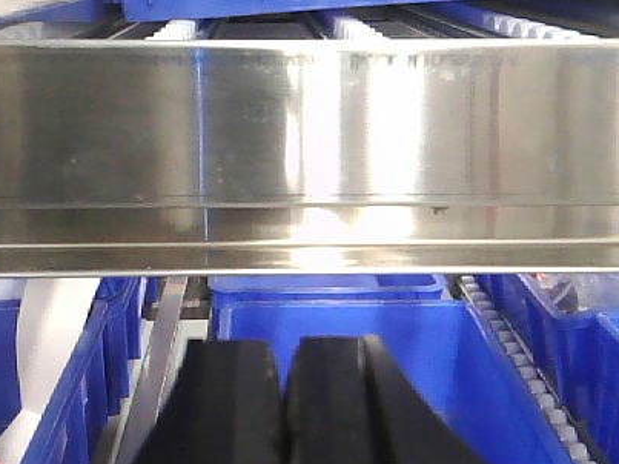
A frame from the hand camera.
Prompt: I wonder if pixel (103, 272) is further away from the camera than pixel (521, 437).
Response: Nope.

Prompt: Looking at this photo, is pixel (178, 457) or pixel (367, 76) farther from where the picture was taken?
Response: Pixel (367, 76).

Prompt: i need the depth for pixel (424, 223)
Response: About 31.8 cm.

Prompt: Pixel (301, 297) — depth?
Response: About 93.4 cm.

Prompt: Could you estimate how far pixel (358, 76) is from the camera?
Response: About 28.9 cm.

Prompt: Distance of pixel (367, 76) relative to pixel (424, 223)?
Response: About 6.8 cm.

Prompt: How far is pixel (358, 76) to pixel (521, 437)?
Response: About 60.9 cm.

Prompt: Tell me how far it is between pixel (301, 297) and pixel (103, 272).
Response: About 65.1 cm.

